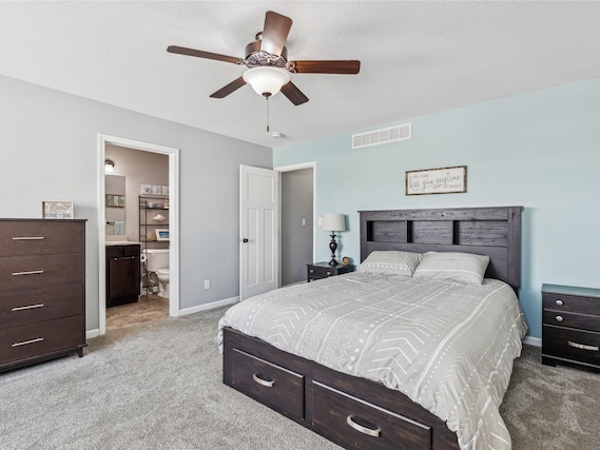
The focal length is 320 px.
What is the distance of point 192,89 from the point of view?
3.02m

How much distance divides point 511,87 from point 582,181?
107 cm

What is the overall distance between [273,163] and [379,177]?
1.98m

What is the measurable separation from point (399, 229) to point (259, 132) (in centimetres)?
231

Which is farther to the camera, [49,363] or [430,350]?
[49,363]

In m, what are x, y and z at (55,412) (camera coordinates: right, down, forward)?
(-1.59, 1.22, 2.03)

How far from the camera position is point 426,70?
105 inches

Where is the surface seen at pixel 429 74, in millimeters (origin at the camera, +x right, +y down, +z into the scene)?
(1123, -1308, 2748)

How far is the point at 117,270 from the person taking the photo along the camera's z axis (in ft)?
15.0

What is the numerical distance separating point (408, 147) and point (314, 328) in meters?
2.87

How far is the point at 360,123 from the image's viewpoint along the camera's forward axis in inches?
161

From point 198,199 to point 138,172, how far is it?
6.18 feet

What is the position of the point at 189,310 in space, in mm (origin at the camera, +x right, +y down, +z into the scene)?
(-1477, 1137, 4181)

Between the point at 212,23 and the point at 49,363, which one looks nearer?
the point at 212,23

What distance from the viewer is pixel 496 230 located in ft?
11.0

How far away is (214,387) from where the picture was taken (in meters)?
2.34

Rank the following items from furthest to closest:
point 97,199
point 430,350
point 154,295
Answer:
point 154,295
point 97,199
point 430,350

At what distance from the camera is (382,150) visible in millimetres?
4138

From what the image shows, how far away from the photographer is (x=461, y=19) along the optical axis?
201cm

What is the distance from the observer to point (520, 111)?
3.18 meters

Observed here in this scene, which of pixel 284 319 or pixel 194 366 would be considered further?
pixel 194 366

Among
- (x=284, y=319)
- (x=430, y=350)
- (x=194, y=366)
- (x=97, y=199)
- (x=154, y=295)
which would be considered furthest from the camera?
(x=154, y=295)

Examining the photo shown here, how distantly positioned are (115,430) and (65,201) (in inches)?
90.5
